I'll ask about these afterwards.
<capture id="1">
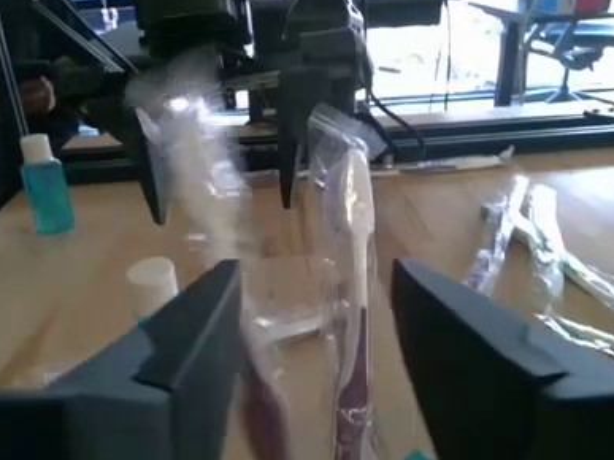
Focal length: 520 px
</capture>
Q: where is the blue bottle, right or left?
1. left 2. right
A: 1
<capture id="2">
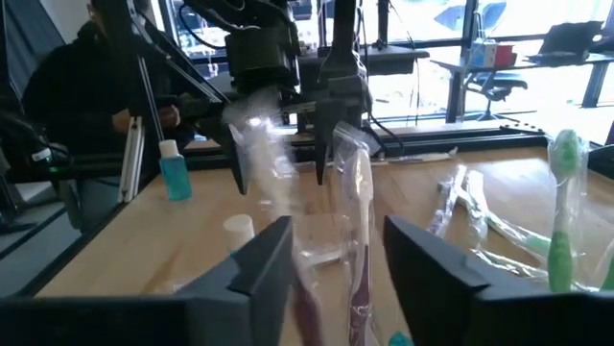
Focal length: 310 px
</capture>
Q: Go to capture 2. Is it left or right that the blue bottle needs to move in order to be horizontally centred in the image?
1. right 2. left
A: 1
